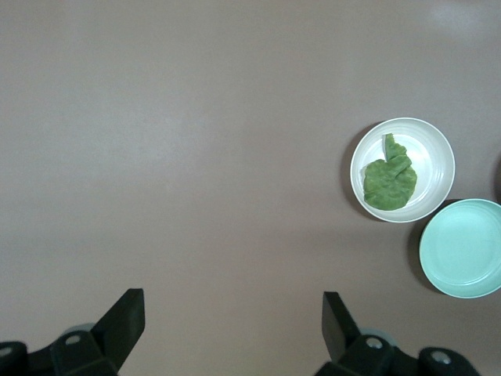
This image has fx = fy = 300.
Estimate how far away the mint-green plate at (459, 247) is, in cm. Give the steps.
True size ≈ 19.3 cm
Opposite edges: (460, 200), (460, 297)
Size in pixels = 297 − 200 = 97 px
Distance from the camera = focal length × true size / size in pixels = 300 × 19.3 / 97 = 59.7 cm
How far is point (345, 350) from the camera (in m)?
0.11
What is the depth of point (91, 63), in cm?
57.1
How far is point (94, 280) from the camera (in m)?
0.61
